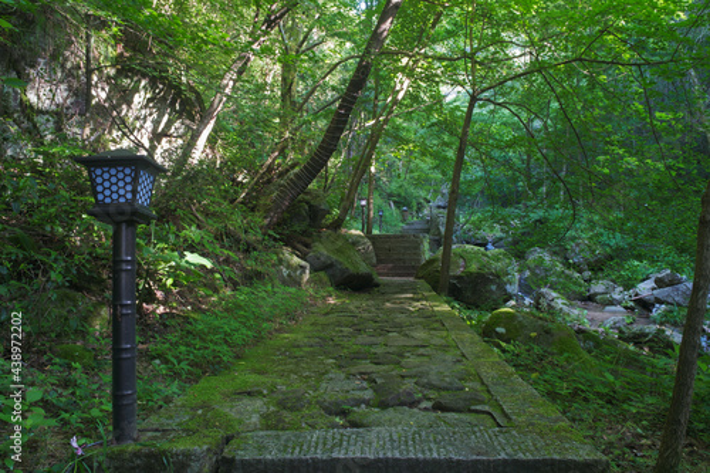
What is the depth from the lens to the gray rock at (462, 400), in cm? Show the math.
Opposite edges: (433, 402), (486, 401)
True size parallel to the image plane ≈ 33.3 cm
Size in the image = √((486 − 433)² + (402 − 401)²) = 53 px
Focal length ≈ 420 px
Distance from the camera = focal length × true size / size in the image = 420 × 33.3 / 53 = 263.9 cm
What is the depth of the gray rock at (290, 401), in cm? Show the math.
Opposite edges: (276, 401), (308, 401)
True size parallel to the image plane ≈ 20.7 cm
Size in the image = 308 − 276 = 32 px
Distance from the camera = focal length × true size / size in the image = 420 × 20.7 / 32 = 271.7 cm
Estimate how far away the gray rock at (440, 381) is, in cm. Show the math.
Opposite edges: (415, 381), (464, 387)
True size parallel to the image plane ≈ 35.9 cm
Size in the image = √((464 − 415)² + (387 − 381)²) = 49 px
Distance from the camera = focal length × true size / size in the image = 420 × 35.9 / 49 = 307.7 cm
